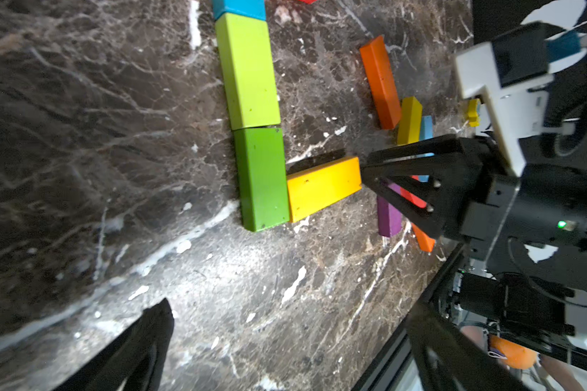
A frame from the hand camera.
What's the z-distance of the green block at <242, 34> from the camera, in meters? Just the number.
0.141
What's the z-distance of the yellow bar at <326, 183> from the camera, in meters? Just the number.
0.192
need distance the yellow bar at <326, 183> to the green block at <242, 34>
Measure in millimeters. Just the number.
113
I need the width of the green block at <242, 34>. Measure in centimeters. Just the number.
3.2
